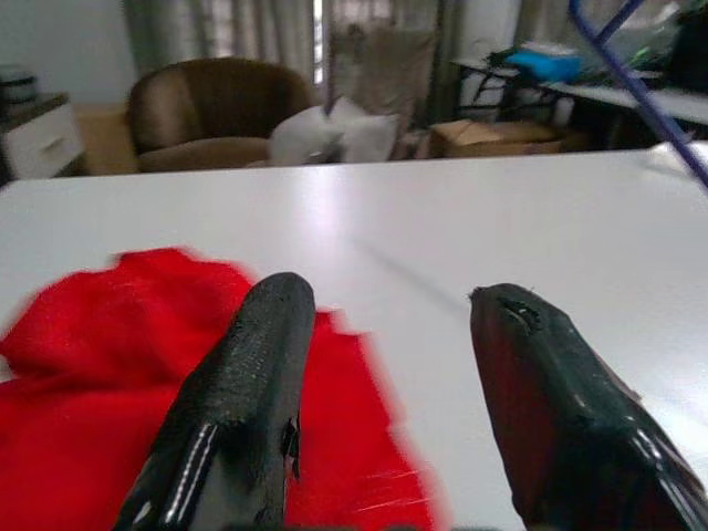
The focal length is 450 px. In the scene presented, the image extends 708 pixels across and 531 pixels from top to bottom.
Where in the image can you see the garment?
(100,376)

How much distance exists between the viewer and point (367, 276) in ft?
1.252

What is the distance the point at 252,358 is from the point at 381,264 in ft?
1.105

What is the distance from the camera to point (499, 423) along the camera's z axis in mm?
82

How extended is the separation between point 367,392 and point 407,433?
1.40 inches

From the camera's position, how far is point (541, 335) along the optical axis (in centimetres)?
7.2

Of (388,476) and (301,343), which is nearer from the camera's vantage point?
(301,343)

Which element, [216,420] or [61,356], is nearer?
[216,420]

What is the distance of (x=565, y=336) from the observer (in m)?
0.071

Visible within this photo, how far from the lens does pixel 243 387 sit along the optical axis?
0.200 ft

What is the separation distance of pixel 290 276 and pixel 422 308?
10.10 inches

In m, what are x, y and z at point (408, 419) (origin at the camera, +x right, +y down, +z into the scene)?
(0.028, 0.079, 0.236)

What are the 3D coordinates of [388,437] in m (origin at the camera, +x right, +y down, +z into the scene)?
(0.017, 0.085, 0.225)

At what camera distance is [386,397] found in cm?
25.2

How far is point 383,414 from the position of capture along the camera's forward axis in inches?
9.44

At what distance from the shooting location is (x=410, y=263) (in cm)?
40.4

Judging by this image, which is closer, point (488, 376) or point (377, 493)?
point (488, 376)

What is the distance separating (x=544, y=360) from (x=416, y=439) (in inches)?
6.76
